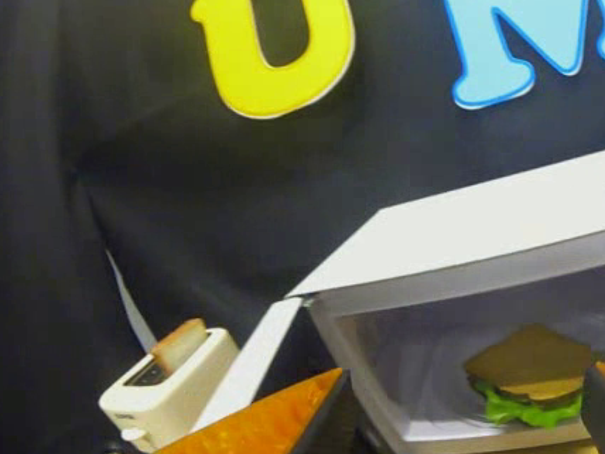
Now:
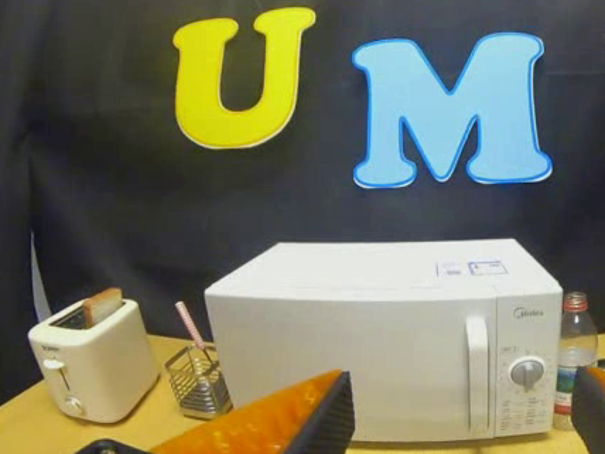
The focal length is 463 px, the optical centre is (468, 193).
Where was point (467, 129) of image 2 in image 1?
[583, 2]
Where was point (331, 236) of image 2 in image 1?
[444, 184]
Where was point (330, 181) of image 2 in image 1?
[425, 114]
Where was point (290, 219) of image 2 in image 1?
[388, 176]
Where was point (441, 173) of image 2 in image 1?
[567, 64]
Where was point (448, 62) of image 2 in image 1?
out of view
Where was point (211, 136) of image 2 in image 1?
[266, 103]
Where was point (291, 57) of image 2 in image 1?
out of view
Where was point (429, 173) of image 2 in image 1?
[551, 68]
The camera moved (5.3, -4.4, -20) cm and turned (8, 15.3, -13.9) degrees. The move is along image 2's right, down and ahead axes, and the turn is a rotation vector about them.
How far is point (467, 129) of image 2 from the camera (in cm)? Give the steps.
In image 1: (583, 2)
Lens distortion: too large to triangulate
Depth by eye ≈ 81.1 cm
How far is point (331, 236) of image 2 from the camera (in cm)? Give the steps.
In image 1: (444, 184)
Lens distortion: too large to triangulate
Depth by eye ≈ 81.8 cm
